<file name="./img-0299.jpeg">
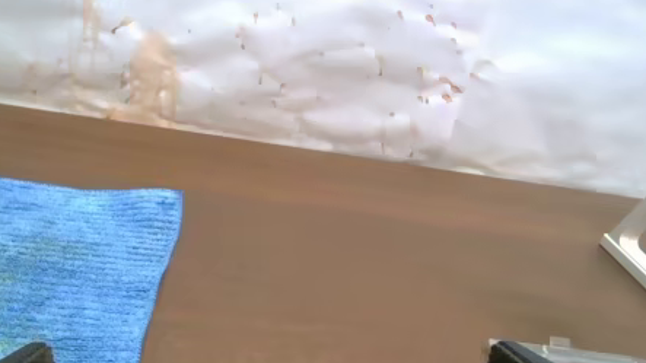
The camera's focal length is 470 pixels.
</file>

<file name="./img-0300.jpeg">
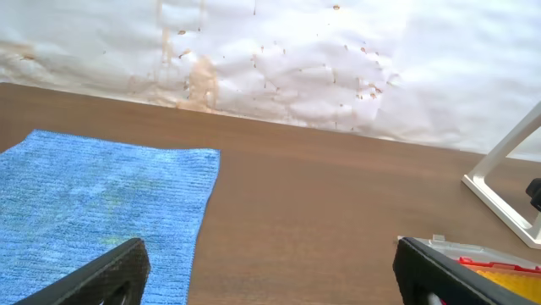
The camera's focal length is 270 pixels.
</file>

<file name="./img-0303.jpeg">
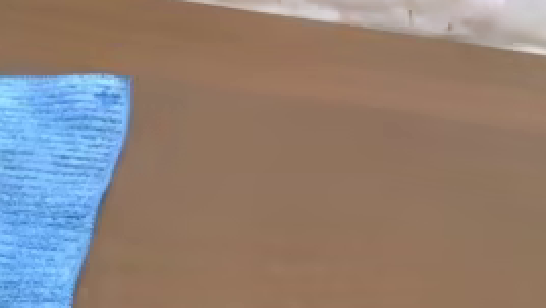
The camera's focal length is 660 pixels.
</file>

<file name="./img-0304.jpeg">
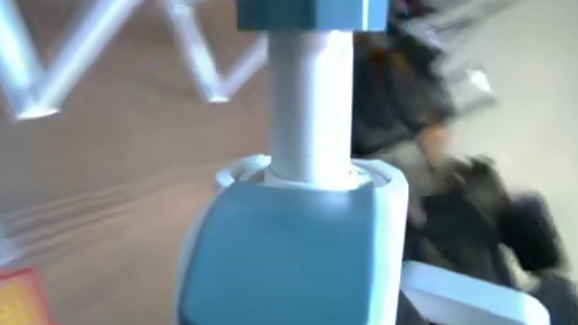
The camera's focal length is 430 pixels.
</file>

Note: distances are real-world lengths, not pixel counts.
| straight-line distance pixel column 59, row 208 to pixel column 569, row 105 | 414.1cm |
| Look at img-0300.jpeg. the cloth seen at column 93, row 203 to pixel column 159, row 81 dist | 33.5cm |
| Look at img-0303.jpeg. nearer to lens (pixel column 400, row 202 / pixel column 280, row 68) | pixel column 400, row 202 |
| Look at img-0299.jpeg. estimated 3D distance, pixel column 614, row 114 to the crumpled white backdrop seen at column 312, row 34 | 41.1cm |
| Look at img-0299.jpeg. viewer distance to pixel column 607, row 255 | 54.5cm |
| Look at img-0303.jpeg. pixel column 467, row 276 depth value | 37.4cm |
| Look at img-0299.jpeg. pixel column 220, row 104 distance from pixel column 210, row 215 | 20.3cm |
